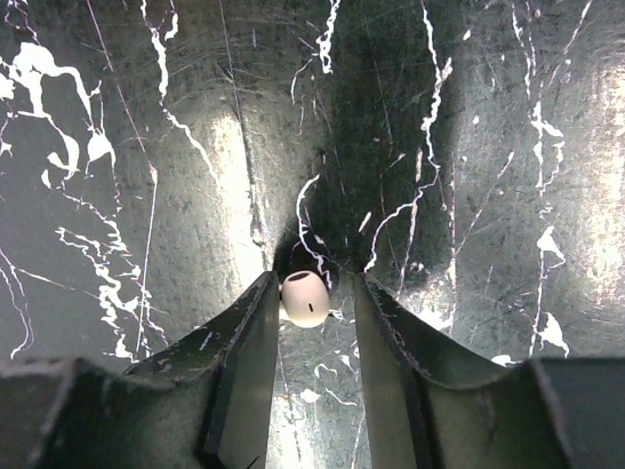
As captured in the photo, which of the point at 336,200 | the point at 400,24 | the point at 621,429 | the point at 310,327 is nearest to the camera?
the point at 621,429

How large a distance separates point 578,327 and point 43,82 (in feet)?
0.63

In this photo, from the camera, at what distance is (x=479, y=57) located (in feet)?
0.40

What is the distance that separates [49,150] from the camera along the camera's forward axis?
14.8 cm

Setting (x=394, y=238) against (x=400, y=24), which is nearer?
(x=400, y=24)

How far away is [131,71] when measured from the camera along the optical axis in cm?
13.4

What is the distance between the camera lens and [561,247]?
0.454 feet

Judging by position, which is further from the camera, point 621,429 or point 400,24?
point 400,24

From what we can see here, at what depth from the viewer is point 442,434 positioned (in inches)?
2.08

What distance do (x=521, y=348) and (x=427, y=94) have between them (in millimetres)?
93

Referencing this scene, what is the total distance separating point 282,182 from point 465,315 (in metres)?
0.08

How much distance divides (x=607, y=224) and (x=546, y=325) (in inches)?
1.53

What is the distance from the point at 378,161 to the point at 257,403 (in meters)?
0.08

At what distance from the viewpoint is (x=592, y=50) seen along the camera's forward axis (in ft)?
0.38

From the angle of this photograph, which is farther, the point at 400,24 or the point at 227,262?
the point at 227,262

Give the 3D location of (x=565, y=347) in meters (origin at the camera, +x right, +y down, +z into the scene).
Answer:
(0.087, 0.039, 0.152)

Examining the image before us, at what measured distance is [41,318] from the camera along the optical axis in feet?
0.58

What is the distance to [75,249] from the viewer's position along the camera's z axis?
162 millimetres

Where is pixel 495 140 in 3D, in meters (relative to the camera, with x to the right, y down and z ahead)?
(0.053, -0.027, 0.128)

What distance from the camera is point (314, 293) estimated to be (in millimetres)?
146

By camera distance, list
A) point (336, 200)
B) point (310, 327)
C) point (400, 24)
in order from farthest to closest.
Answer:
point (310, 327)
point (336, 200)
point (400, 24)

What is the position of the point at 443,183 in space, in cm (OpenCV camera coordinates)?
(4.0, -1.6, 13.5)

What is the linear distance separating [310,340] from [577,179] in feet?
0.34
